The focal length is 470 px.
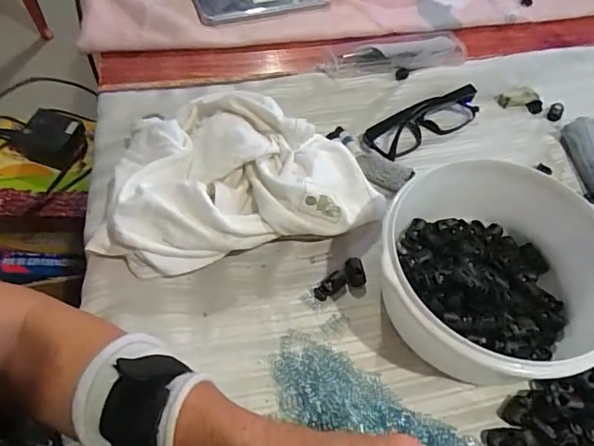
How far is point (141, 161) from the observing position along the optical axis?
1.261 feet

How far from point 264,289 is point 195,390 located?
0.416ft

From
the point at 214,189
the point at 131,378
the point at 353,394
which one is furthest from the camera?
the point at 214,189

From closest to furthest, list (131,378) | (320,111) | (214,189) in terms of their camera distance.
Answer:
(131,378) → (214,189) → (320,111)

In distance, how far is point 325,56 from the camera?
0.55 meters

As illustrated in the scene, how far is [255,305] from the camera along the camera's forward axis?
365 mm

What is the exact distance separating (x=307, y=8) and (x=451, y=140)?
0.934 ft

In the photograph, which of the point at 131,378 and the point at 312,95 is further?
the point at 312,95

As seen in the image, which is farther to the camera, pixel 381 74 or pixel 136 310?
pixel 381 74

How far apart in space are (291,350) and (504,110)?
0.35 meters

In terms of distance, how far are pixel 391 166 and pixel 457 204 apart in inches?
2.94

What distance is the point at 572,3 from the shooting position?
0.68 metres

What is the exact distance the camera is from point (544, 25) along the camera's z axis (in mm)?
614

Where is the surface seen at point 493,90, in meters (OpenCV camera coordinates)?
(0.214, -0.144, 0.515)

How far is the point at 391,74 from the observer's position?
522mm

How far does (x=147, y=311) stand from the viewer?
0.36 m

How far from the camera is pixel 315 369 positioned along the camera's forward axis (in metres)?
0.34

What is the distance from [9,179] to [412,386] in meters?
0.72

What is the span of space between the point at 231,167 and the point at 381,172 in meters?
0.14

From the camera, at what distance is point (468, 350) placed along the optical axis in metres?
0.28

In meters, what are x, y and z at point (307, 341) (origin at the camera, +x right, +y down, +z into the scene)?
(0.008, 0.088, 0.352)

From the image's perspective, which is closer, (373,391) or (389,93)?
(373,391)

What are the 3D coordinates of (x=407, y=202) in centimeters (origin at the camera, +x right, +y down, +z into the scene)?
(8.9, -1.6, 38.0)
